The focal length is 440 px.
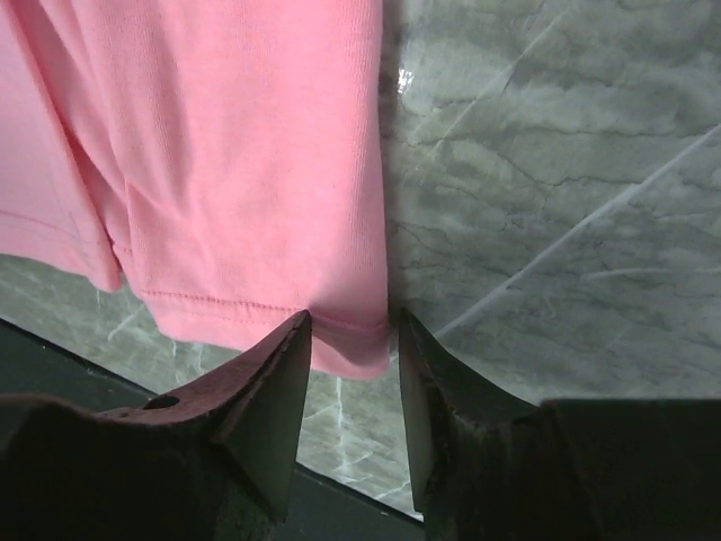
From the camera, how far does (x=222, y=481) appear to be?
64 mm

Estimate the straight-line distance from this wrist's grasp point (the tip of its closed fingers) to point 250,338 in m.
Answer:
0.04

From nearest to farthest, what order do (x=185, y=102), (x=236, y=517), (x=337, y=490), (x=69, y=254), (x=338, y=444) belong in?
(x=236, y=517)
(x=185, y=102)
(x=69, y=254)
(x=338, y=444)
(x=337, y=490)

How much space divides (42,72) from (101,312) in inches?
4.69

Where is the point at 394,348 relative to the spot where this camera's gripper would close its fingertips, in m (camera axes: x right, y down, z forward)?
(0.015, 0.011, 0.011)

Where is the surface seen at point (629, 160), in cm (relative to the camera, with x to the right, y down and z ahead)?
(5.9, -2.4, 10.0)

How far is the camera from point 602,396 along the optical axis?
0.14m

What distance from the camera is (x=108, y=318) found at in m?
0.21

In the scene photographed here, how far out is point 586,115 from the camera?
9.8 cm

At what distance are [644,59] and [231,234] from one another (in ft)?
0.40

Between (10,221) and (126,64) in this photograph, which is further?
(10,221)

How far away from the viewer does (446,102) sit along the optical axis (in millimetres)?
106

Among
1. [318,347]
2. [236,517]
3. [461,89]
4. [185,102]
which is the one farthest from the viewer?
[318,347]

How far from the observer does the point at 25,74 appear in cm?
13.3

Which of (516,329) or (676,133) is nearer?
(676,133)

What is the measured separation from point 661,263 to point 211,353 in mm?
177

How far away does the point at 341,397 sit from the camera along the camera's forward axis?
18.7 centimetres

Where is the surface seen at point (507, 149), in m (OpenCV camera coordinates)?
(0.034, -0.029, 0.107)

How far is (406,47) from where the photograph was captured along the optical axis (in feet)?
0.34

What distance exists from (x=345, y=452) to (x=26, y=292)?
0.19m

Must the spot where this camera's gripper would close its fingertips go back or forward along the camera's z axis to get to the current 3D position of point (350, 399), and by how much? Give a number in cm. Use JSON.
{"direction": "forward", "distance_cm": 3.7}

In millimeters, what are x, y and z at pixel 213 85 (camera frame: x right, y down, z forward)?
(-43, -50, 120)

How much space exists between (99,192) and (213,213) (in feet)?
0.15

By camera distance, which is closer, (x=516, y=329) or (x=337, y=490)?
(x=516, y=329)

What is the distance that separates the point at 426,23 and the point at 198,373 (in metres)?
0.19

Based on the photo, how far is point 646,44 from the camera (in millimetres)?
87

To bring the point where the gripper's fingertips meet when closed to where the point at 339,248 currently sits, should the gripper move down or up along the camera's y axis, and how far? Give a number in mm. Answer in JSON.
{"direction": "up", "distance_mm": 24}
